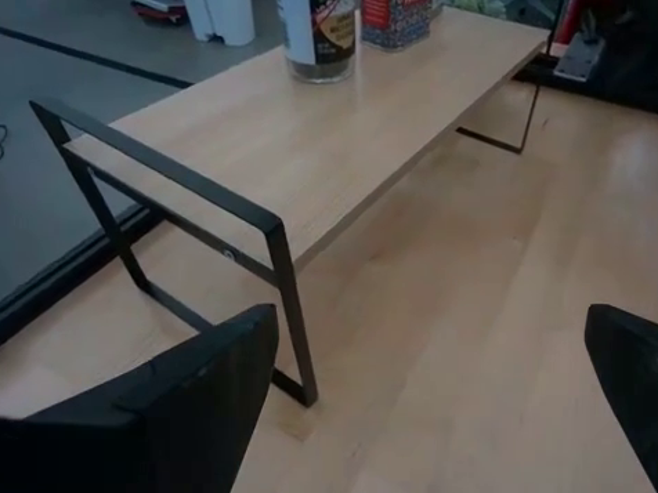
planar gripper move to the toppled dark-labelled spice jar @ x=315, y=37:
left by 0.071 m; up by 0.092 m
the toppled dark-labelled spice jar @ x=315, y=37 approach depth from fingertips:
0.277 m
